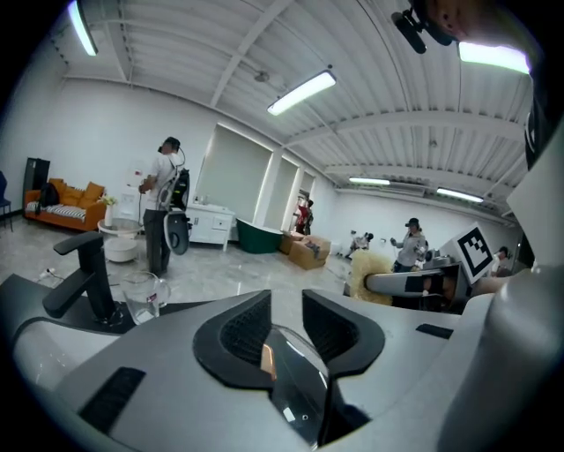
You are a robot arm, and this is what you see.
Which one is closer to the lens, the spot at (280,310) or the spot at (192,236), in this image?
The spot at (280,310).
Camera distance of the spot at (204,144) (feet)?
7.1 feet.
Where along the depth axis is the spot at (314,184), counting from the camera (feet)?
14.3 feet.
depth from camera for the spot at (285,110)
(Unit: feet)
6.7 feet.
